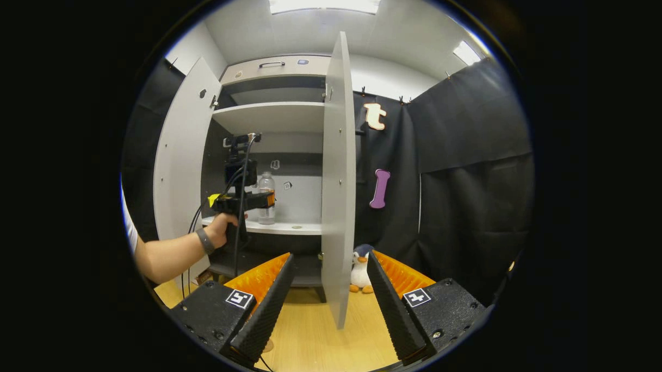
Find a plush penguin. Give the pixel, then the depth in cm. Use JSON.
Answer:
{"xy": [360, 269], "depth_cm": 55.3}

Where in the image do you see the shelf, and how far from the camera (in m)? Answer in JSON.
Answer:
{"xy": [283, 227], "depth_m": 0.517}

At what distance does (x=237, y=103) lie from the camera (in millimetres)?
625

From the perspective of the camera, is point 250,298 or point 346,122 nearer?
point 250,298

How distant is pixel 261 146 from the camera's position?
747 millimetres

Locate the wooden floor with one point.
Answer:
(315, 332)

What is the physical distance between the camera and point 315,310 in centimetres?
38.9

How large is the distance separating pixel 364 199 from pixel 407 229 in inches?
18.11

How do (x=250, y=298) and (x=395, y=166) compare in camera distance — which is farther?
(x=395, y=166)

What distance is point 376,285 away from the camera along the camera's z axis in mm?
104

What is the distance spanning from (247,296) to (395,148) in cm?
128.9

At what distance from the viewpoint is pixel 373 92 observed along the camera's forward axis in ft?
3.776

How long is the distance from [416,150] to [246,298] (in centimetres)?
137.8

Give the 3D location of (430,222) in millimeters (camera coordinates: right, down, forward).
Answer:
(736, 286, 1012)

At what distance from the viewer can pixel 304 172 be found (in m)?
0.773

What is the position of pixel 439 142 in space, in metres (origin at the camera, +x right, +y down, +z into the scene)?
(0.764, -0.368, 0.922)

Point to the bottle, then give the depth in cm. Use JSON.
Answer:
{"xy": [267, 184], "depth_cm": 63.5}

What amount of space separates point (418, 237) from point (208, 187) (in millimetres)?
1426

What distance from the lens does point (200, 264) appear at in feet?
1.277

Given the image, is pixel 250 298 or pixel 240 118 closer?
pixel 250 298

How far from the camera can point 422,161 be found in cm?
110.7
